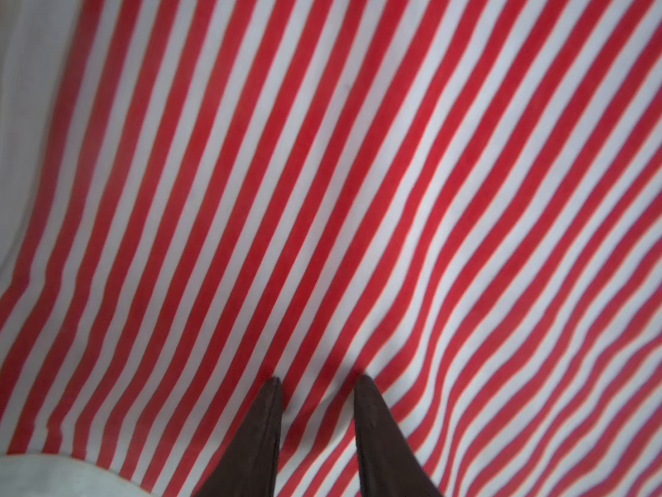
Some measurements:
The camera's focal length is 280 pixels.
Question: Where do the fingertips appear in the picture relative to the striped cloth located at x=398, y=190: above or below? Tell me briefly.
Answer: In the picture, the fingertips are below the striped cloth located at x=398, y=190.

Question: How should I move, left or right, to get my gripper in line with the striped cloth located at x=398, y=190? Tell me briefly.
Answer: Hmm, right.

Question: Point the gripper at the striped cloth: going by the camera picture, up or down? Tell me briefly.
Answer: Up in the wrist-cam view.

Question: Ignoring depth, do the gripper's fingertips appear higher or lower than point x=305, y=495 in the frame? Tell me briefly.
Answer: In the frame, the gripper's fingertips appear higher than point x=305, y=495.

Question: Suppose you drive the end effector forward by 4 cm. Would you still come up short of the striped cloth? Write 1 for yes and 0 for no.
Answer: 0

